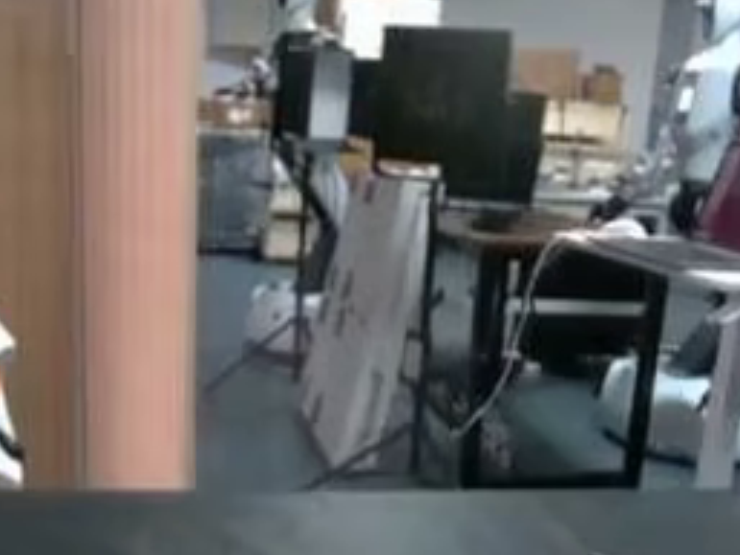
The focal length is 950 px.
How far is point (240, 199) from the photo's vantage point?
6.030 meters

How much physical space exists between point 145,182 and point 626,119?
5.349m

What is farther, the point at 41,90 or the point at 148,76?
the point at 41,90

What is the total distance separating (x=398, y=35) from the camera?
2.292 m

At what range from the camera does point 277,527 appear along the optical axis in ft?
1.891

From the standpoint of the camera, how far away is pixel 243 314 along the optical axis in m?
4.556

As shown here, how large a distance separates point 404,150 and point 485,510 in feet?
5.801

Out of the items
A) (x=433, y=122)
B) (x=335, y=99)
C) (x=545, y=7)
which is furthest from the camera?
(x=545, y=7)

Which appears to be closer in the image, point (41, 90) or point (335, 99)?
point (41, 90)

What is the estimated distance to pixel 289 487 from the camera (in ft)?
8.642

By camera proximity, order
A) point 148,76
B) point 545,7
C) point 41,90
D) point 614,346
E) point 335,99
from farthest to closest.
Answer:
point 545,7 → point 614,346 → point 335,99 → point 41,90 → point 148,76

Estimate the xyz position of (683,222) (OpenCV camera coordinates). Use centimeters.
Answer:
(99.0, -16.8, 298.7)

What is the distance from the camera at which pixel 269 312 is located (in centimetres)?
399.6

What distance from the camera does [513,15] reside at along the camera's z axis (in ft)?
21.275

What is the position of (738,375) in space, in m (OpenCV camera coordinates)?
(0.727, 0.194, 1.841)

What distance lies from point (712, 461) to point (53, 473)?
4.438 feet

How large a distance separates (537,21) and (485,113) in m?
4.500

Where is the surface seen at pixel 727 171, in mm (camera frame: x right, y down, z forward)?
(771, -227, 2051)

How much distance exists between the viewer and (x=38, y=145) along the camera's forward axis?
1806 mm

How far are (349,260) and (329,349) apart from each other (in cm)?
30.8

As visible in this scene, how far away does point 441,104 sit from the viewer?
2.278 metres

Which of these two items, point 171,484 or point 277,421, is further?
point 277,421

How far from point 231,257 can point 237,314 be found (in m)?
1.427
